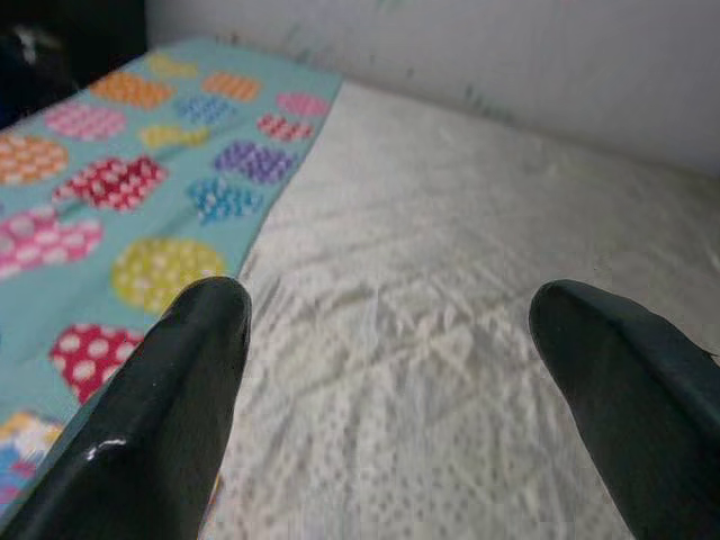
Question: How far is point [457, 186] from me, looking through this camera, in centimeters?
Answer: Roughly 94.9 centimeters.

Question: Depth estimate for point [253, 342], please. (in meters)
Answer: The camera is 0.524 meters from point [253, 342].

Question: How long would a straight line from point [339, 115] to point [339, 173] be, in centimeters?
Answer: Around 29.3 centimeters.

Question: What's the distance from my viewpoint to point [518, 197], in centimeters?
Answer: Estimated at 97.6 centimeters.

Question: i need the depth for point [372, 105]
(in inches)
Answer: About 47.8 inches.

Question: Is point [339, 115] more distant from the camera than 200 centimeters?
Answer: no

